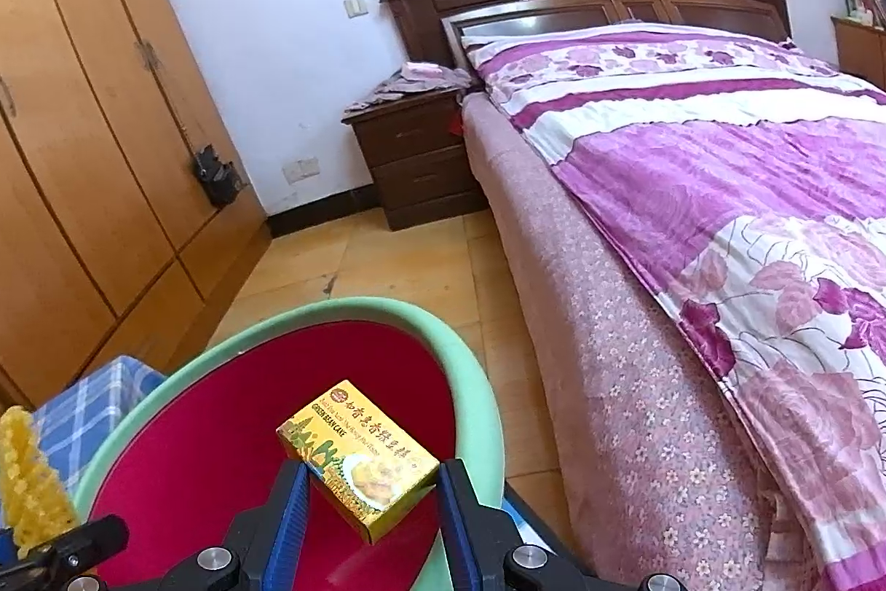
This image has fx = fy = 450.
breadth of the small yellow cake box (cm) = 3
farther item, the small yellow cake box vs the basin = basin
